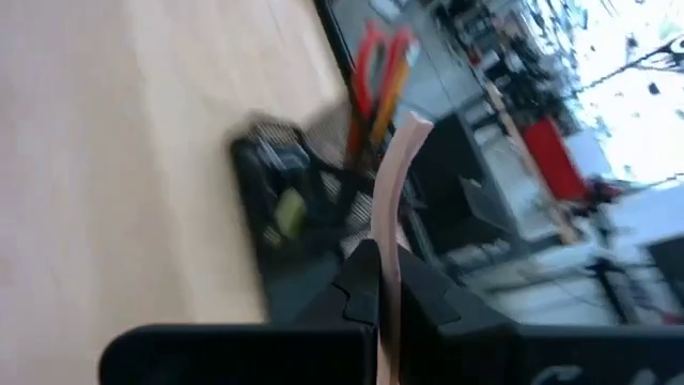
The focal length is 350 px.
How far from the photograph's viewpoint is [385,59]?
0.260 meters

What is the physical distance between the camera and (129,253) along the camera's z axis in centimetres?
19.6

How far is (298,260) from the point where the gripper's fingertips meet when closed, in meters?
0.174

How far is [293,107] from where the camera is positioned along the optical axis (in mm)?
393

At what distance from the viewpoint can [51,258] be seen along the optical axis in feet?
0.549

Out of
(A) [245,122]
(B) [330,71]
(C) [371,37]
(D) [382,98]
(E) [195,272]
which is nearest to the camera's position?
(E) [195,272]

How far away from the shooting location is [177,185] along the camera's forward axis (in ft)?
0.781

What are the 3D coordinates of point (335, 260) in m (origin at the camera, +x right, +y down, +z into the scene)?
(-0.008, 0.064, 0.334)

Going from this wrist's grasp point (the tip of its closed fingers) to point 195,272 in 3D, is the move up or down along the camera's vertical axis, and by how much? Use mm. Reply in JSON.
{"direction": "down", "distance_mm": 32}

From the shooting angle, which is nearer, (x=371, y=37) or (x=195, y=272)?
(x=195, y=272)

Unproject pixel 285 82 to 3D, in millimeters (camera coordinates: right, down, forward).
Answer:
(-67, -130, 402)

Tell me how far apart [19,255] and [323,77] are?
397 millimetres

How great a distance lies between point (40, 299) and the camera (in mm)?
158

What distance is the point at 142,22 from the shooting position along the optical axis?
0.271m

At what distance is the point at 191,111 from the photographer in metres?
0.274

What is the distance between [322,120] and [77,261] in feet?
0.636

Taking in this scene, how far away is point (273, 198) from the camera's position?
0.879 ft

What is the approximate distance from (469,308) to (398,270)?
21 mm

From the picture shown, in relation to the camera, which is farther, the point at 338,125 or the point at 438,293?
the point at 338,125

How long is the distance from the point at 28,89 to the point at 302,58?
12.56 inches

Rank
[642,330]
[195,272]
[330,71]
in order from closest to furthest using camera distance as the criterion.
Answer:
[642,330] → [195,272] → [330,71]

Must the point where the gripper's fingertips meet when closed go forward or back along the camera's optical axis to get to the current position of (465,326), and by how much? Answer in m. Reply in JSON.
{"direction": "back", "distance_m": 0.053}

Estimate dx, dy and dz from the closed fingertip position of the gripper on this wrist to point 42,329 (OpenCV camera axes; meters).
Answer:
(-0.147, 0.043, 0.046)

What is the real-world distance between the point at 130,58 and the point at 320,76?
265 millimetres

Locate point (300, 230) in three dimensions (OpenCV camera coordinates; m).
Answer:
(-0.034, 0.029, 0.277)

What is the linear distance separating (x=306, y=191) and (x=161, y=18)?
0.191 meters

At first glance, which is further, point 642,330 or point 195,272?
point 195,272
